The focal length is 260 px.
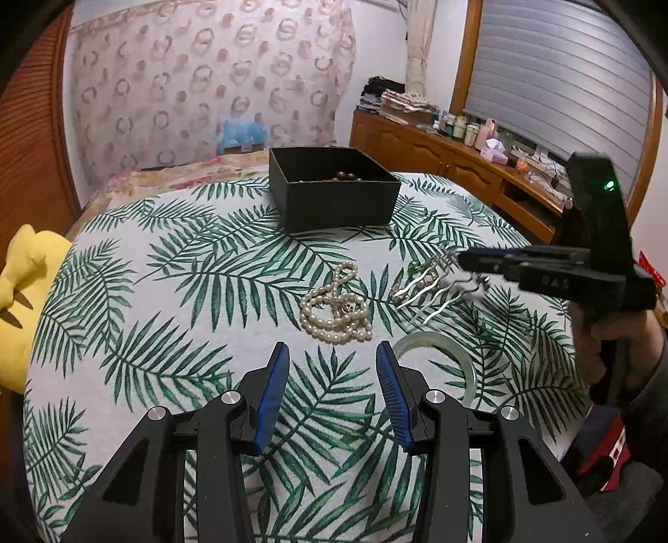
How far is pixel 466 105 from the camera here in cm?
142.2

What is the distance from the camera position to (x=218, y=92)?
54.32 inches

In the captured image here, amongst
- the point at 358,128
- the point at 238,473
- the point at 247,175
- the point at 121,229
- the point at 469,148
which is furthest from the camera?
the point at 358,128

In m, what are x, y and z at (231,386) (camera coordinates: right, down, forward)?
(-0.064, 0.064, 0.143)

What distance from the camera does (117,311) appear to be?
16.1 centimetres

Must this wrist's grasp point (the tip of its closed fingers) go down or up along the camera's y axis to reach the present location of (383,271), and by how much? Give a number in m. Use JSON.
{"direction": "up", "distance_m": 0.047}

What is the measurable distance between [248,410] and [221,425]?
12mm

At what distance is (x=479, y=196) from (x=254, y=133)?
166.0 cm

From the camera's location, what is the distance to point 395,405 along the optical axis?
84 mm

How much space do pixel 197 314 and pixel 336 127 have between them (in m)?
2.30

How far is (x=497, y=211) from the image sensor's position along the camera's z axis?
3.699 feet

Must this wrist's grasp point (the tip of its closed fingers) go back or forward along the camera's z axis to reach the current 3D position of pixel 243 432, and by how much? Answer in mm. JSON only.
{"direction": "back", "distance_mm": 66}

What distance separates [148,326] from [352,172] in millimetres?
325

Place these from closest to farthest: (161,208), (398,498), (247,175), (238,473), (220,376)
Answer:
(238,473) < (398,498) < (220,376) < (161,208) < (247,175)

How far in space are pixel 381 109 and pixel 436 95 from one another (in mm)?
500

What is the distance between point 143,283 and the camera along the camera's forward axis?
0.19 metres

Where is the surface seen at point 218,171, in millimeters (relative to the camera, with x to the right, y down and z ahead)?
(-567, -555, 1083)

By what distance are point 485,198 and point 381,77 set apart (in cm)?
142.3

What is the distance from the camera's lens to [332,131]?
196.7 cm

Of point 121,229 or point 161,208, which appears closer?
point 121,229

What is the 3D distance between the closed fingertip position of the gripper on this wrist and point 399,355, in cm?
6.5

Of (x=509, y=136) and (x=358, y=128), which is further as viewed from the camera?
(x=358, y=128)

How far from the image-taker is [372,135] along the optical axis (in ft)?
6.01

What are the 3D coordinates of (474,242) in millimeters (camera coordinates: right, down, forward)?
(191, -57, 309)

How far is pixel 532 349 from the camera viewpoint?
0.627 feet

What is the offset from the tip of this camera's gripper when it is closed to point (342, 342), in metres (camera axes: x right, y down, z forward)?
(0.006, 0.006, 0.049)

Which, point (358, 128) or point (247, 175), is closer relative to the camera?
point (247, 175)
